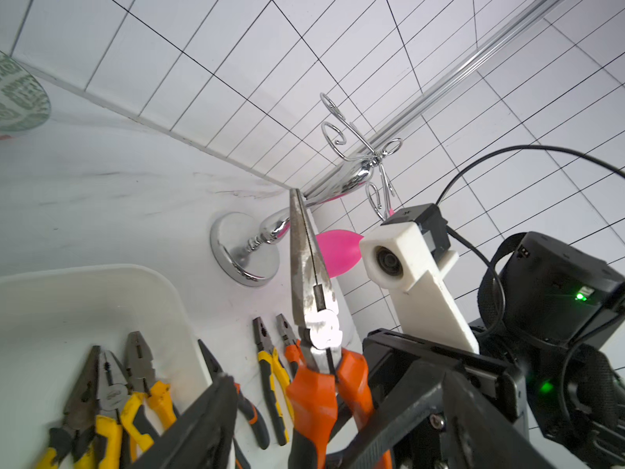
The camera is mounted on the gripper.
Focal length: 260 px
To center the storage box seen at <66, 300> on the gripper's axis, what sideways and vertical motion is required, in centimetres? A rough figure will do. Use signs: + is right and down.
[-27, 8]
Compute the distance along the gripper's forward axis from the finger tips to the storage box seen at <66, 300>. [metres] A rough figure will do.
0.14
